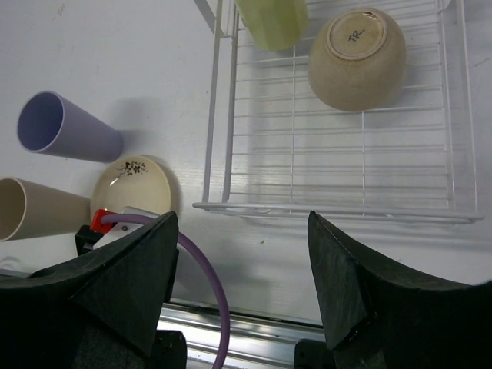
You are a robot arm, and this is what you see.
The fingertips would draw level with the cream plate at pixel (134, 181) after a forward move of 23.6 cm.
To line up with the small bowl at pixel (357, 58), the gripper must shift right.
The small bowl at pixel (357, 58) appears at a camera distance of 30.9 cm.
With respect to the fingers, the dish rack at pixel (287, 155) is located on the right.
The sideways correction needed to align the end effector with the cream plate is 19.0 cm to the left.
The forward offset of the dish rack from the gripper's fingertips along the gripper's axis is 22.2 cm.
